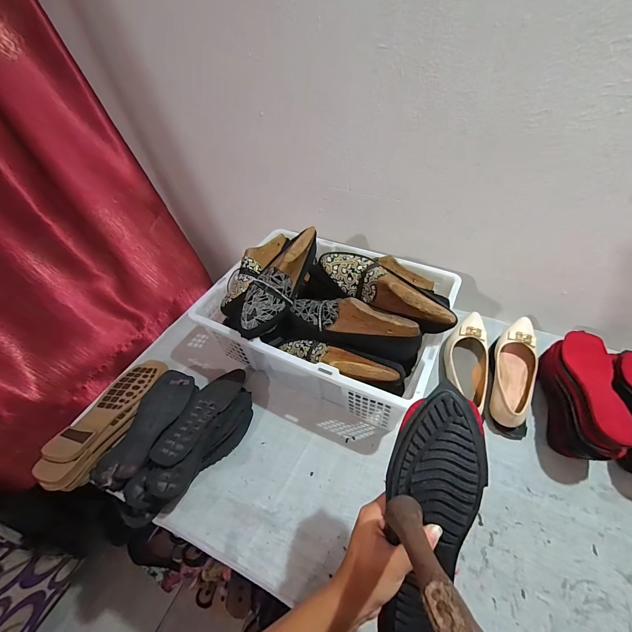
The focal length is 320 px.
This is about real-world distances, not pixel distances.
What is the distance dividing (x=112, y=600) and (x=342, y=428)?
1.12m

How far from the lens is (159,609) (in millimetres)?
1041

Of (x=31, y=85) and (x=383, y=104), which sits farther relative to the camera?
(x=31, y=85)

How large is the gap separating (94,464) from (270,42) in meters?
0.87

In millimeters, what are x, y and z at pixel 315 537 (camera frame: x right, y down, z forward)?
(0, 348, 501)

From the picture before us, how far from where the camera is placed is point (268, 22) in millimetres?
622

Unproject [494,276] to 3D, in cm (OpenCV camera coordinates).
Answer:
(40.1, -9.0, 71.9)

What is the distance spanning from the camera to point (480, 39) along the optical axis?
0.49m

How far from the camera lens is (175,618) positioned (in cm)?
102.8

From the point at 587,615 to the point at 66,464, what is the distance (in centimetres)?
81.0

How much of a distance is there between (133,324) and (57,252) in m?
0.23

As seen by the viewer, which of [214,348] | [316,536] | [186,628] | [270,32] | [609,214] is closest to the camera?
[316,536]

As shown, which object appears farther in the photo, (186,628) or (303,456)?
(186,628)

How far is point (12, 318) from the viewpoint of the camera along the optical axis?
685 mm

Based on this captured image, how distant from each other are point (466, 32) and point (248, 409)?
742mm

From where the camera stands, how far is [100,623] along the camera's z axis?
1.04 meters

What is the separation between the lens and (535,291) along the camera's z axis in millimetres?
711

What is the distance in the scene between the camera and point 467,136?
58.5 centimetres

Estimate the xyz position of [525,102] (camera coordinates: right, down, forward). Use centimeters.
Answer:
(33.8, -34.4, 51.6)

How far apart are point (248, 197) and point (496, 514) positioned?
884 mm

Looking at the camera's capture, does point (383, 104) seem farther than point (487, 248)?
No

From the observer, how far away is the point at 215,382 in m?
0.68

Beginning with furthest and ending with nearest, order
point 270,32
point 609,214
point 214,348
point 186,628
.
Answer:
point 186,628, point 214,348, point 270,32, point 609,214
